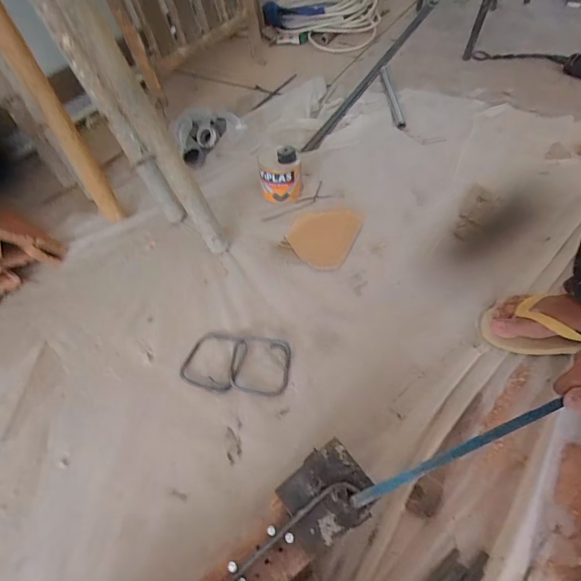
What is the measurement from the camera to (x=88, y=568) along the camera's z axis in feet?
1.461

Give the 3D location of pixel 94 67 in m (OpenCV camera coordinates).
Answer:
(-0.313, -0.356, 0.573)

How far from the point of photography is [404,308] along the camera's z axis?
26.19 inches

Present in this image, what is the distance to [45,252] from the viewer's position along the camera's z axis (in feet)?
2.380

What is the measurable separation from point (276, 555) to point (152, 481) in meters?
0.222

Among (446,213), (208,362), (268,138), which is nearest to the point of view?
(208,362)

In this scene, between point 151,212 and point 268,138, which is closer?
point 151,212

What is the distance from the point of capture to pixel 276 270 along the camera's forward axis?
0.713 m

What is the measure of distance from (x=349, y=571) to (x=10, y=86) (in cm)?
101.0

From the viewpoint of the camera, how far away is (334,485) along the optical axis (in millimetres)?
397

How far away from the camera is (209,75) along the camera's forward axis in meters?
1.229

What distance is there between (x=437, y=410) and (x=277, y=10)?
62.54 inches

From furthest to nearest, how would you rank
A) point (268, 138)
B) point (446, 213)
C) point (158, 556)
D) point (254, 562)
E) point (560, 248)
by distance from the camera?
point (268, 138) > point (446, 213) > point (560, 248) > point (158, 556) > point (254, 562)

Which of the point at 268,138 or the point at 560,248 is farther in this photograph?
the point at 268,138

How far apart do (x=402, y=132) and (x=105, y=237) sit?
816 mm

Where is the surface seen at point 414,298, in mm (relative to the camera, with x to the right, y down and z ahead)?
(231, 15, 673)

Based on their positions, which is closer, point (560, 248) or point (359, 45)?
point (560, 248)

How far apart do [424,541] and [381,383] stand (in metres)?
0.210

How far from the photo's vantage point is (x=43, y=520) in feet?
1.564

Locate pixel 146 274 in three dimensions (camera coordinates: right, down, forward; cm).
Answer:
(-28.9, -3.2, 72.2)

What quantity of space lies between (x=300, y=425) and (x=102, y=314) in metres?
0.416

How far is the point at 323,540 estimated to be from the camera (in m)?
0.375

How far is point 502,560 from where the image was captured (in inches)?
16.62
